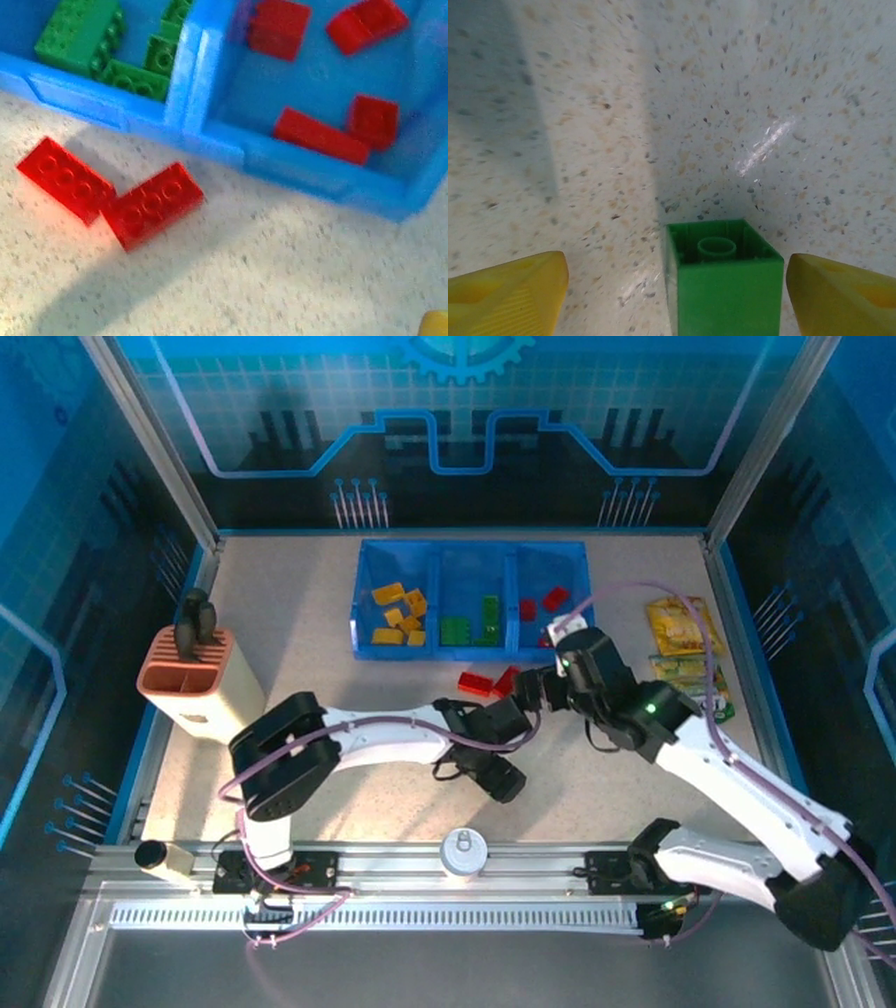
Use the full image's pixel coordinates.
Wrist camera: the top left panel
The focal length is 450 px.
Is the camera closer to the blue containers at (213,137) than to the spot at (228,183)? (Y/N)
Y.
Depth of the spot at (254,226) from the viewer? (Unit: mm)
318
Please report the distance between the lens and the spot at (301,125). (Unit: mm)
313
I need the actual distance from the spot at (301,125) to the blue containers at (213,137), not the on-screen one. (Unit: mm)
69
